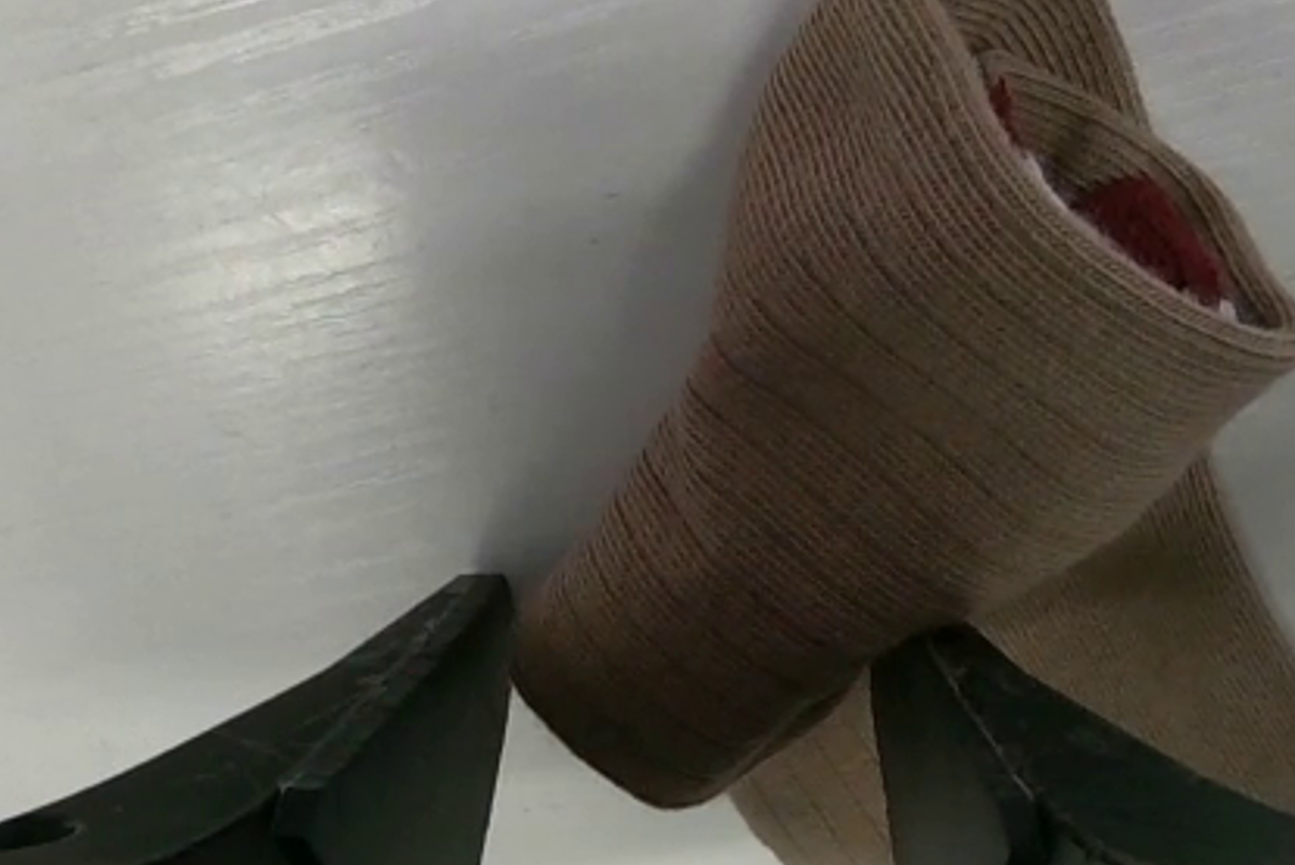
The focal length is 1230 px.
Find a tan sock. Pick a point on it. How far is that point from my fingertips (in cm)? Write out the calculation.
Where the fingertips would meet: at (684, 600), depth ≈ 14.9 cm
Tan sock: at (943, 395), depth ≈ 10.8 cm
Ahead = object depth - fingertip depth = 10.8 - 14.9 = -4.1 cm
Right of the fingertips ≈ 2.4 cm
Down from the fingertips ≈ -2.3 cm
Total distance = sqrt(ahead^2 + right^2 + down^2) = sqrt((-4.1)^2 + 2.4^2 + (-2.3)^2) = 5.3 cm
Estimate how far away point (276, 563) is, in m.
0.147
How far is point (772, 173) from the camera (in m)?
0.110
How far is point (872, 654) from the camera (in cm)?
12.9
